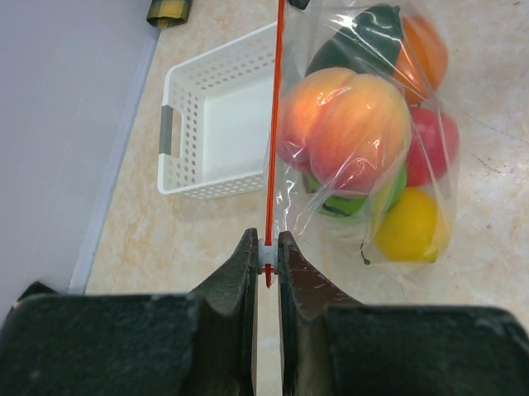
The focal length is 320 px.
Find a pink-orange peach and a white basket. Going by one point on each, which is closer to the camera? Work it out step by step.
Pink-orange peach: pixel (360, 139), depth ≈ 16.4 cm
White basket: pixel (217, 94), depth ≈ 55.0 cm
Comparison: 16.4 < 55.0
Answer: pink-orange peach
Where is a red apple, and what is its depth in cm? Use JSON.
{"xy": [434, 156], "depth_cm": 23.8}
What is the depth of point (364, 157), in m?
0.17
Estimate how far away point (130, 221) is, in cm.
59.1
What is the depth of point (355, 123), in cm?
16.3
